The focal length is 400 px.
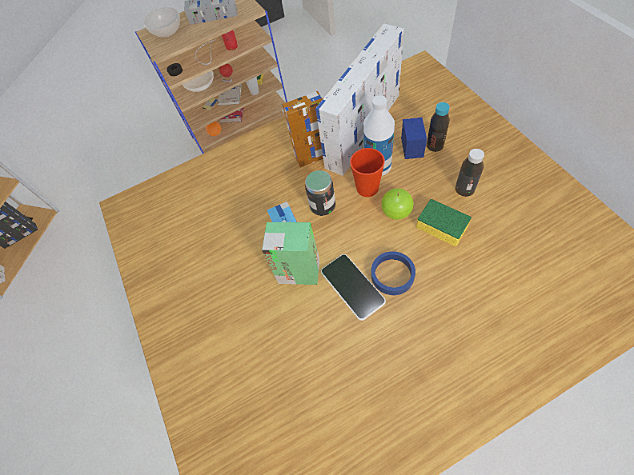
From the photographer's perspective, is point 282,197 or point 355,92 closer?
point 355,92

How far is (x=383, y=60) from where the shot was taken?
92.9cm

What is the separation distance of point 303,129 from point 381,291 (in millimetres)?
413

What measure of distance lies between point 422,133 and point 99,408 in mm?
1731

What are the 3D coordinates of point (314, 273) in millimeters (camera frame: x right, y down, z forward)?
(-5, 73, 822)

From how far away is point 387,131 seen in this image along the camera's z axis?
0.872m

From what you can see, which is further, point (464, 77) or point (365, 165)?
point (464, 77)

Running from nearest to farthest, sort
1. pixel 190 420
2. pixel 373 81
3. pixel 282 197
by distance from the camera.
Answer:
pixel 190 420, pixel 373 81, pixel 282 197

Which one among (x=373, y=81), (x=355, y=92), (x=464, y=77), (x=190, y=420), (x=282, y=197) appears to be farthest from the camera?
(x=464, y=77)

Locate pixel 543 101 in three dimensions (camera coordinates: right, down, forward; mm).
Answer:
(588, -353, 1040)

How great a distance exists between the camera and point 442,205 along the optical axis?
2.921ft

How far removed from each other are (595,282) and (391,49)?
0.671 m

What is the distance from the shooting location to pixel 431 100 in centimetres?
110.6

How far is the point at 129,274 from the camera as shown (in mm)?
941

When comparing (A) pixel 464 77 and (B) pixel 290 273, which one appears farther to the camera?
(A) pixel 464 77

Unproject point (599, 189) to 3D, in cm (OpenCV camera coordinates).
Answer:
(71.4, -12.2, 101.0)

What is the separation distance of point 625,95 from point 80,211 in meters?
2.479

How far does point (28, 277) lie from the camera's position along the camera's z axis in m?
2.113

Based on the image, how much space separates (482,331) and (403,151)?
47.9 centimetres

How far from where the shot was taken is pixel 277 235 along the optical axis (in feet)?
2.490

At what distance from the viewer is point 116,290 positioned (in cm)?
201.4

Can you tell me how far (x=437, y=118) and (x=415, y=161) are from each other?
0.119 meters

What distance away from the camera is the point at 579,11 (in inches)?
33.25
